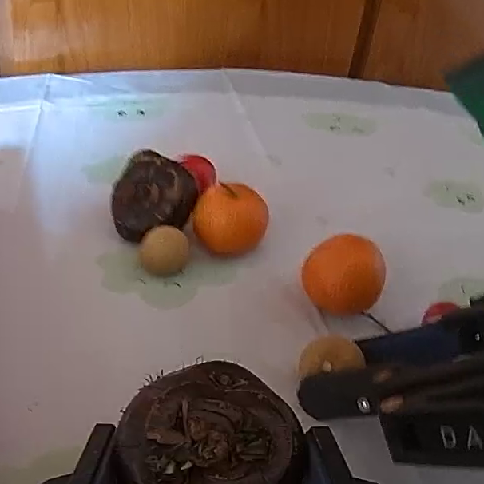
> To grasp the small tan fruit at (x=163, y=250), what opening width is needed (inches)? Digits only.
1.0
> Depth reading at the small tan fruit at (x=163, y=250) (inches)? Digits only.
9.5
> teleop here, will the orange at (x=344, y=271) fit between the pads at 2.9 inches open?
yes
